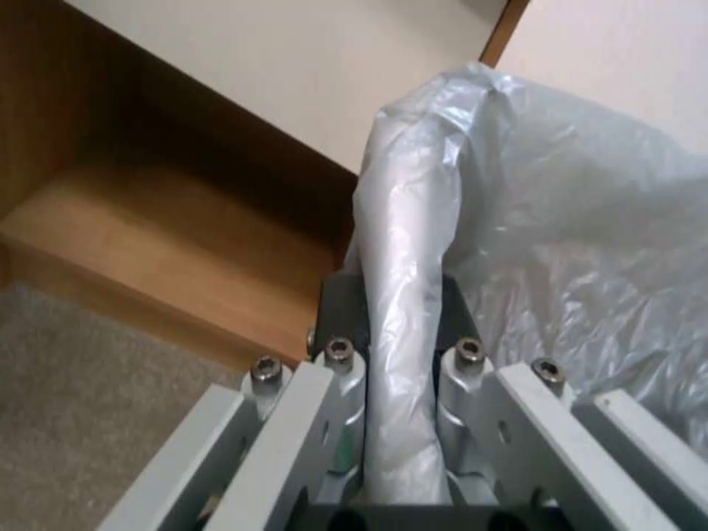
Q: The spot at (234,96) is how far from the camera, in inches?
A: 11.1
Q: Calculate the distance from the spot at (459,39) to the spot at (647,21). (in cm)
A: 48.1
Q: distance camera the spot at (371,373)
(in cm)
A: 10.0
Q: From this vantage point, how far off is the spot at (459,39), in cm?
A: 25.8
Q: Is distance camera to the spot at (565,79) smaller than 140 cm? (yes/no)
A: Yes.
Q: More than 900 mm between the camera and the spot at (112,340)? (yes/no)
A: No.
